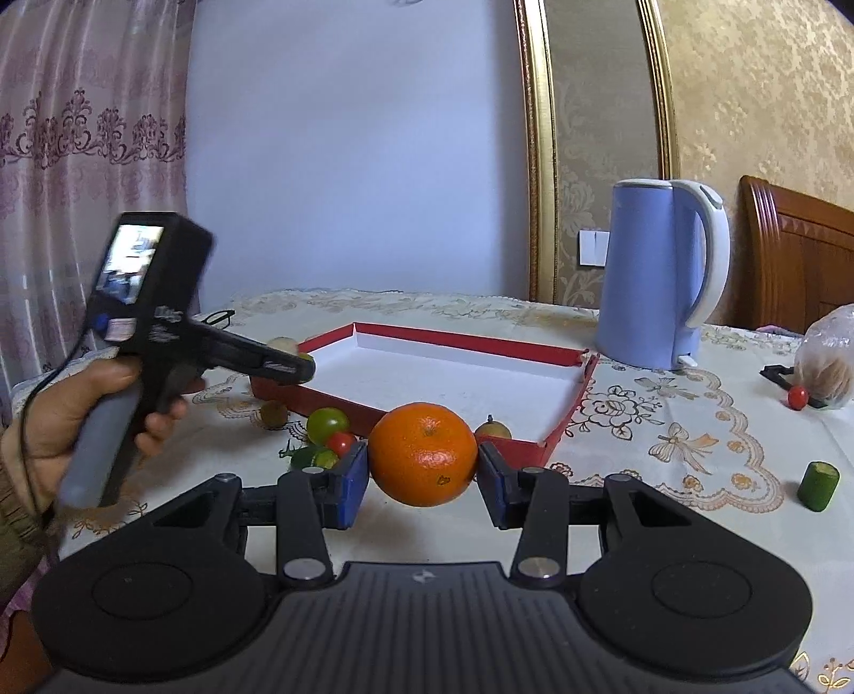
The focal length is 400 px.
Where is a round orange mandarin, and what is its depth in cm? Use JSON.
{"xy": [423, 454], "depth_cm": 12.0}
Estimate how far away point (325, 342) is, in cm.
50.0
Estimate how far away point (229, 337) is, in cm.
21.7
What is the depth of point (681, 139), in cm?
79.8
